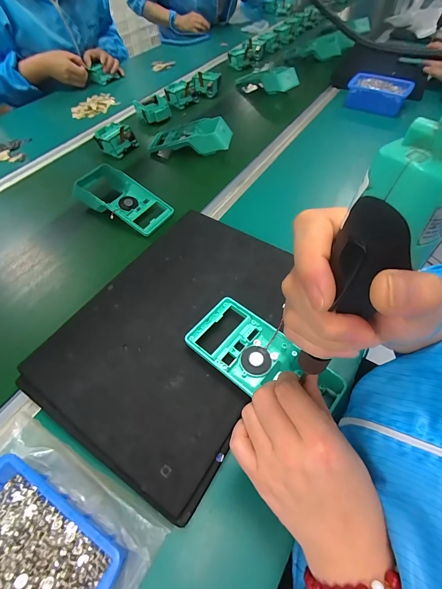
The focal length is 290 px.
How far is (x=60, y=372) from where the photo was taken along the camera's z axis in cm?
33.8

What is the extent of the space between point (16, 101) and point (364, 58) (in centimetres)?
118.5

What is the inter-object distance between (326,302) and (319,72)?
1.23 m

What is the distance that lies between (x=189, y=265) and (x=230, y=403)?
0.21 meters

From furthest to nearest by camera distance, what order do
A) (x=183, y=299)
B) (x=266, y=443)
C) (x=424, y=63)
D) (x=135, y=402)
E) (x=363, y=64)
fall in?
(x=363, y=64) → (x=424, y=63) → (x=183, y=299) → (x=135, y=402) → (x=266, y=443)

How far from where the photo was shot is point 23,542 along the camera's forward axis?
246 mm

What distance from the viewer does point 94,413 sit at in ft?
1.02

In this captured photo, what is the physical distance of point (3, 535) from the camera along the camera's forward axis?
0.25 meters

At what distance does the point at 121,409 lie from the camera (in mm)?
313

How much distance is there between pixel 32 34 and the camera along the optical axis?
0.83 metres

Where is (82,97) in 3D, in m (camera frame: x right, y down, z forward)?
(-0.448, -0.636, 0.938)

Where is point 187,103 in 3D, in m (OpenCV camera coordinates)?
(-0.094, -0.531, 0.810)

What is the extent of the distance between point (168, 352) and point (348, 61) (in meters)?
1.22

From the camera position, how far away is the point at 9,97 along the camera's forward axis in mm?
903

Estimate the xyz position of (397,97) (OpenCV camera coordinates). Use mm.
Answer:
(450, -503, 743)

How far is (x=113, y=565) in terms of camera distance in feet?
0.74

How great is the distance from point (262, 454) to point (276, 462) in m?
0.01

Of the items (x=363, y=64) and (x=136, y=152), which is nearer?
(x=136, y=152)

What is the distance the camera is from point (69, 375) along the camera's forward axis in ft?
1.10

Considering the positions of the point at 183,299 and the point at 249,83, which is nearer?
the point at 183,299

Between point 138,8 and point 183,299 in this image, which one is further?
point 138,8

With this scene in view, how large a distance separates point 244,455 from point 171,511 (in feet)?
0.34

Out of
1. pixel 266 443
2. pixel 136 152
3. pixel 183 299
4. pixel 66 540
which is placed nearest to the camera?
pixel 266 443
